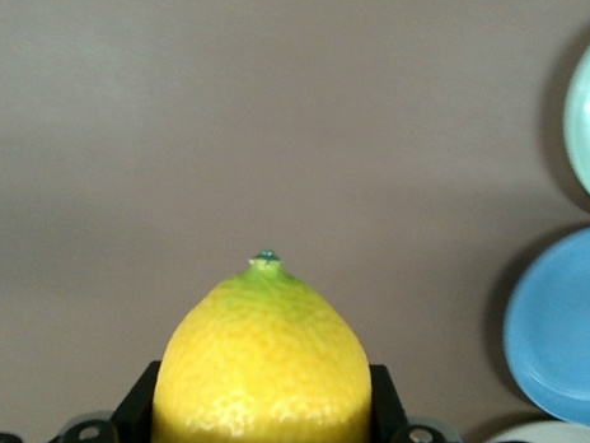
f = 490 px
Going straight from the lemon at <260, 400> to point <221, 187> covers 13.8 inches.
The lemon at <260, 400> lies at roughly 4.3 inches from the camera.
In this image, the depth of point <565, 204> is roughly 17.8 inches.
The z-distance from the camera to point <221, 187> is 17.6 inches.
